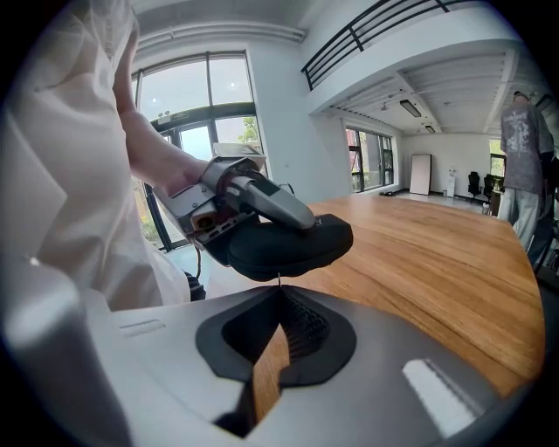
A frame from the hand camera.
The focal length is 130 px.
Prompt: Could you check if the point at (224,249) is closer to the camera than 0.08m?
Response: no

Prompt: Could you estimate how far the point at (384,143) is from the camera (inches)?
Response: 143.2in

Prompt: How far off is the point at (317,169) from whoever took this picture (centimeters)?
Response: 273.6cm

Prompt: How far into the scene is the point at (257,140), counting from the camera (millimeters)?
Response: 2547mm

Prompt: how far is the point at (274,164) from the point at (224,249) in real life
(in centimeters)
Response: 256.3cm

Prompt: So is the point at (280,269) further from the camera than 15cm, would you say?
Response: no

